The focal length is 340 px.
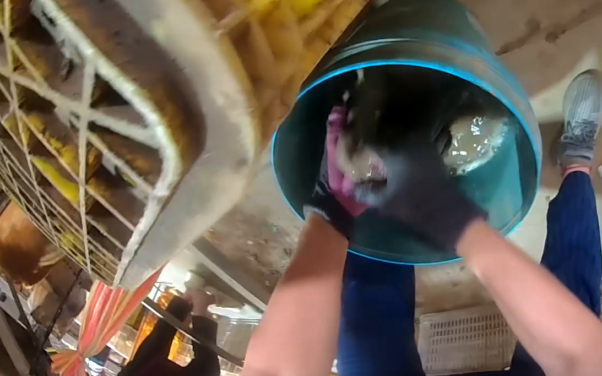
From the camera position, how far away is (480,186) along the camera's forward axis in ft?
1.485

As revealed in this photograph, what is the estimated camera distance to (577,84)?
0.473 metres

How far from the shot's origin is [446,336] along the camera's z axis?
115.3 cm

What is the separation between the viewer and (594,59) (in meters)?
0.424

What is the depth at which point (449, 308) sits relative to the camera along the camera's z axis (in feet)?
4.099

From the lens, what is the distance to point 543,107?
0.556 m

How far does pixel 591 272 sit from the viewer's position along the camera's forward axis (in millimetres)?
405

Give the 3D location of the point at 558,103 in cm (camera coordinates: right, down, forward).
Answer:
(51.5, -17.1, 52.7)

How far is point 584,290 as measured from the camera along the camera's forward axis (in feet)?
1.291

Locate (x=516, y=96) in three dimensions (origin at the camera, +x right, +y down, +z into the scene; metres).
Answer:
(0.194, -0.084, 0.257)

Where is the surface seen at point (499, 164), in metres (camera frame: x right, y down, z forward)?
(0.279, -0.032, 0.423)

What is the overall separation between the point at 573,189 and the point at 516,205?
297mm

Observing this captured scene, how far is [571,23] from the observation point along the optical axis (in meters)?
0.408
